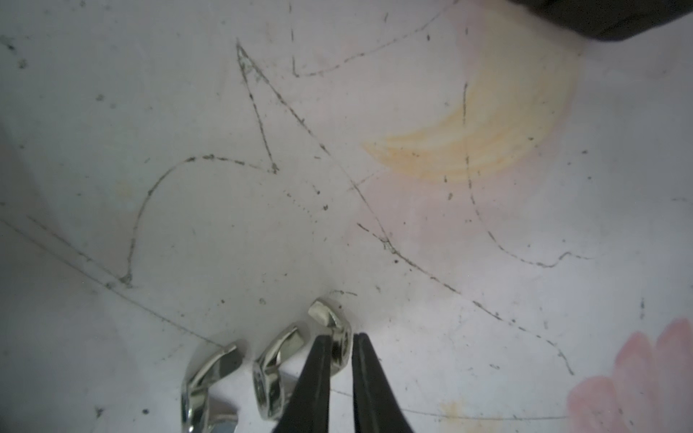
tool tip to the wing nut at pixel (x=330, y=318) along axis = 15 mm
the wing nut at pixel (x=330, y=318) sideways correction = 6 mm left
